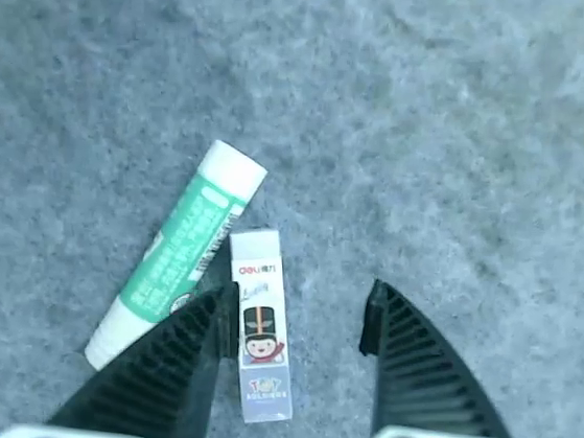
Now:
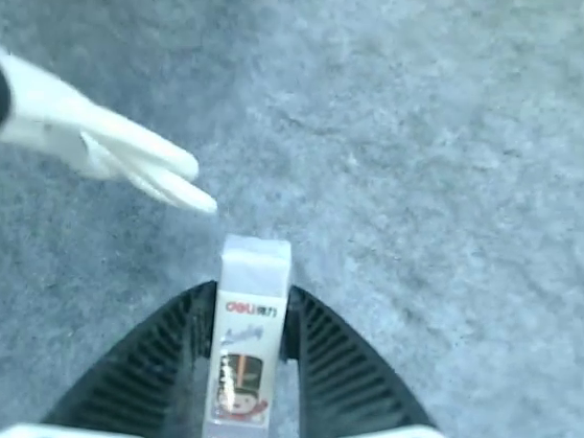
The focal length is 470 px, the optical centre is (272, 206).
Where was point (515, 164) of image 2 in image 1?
out of view
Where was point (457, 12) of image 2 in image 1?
out of view
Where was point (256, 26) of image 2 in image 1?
out of view
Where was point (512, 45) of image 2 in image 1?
out of view
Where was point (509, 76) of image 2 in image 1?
out of view
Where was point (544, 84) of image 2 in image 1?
out of view
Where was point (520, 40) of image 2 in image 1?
out of view
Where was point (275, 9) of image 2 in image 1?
out of view
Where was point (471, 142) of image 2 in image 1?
out of view
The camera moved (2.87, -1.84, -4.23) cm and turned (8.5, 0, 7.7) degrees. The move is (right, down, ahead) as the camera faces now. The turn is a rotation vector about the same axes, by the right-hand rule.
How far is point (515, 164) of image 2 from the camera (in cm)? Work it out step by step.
In image 1: out of view, so can't triangulate
Depth by eye ≈ 20.5 cm
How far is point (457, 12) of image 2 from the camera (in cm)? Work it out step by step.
In image 1: out of view, so can't triangulate
Depth by eye ≈ 21.5 cm
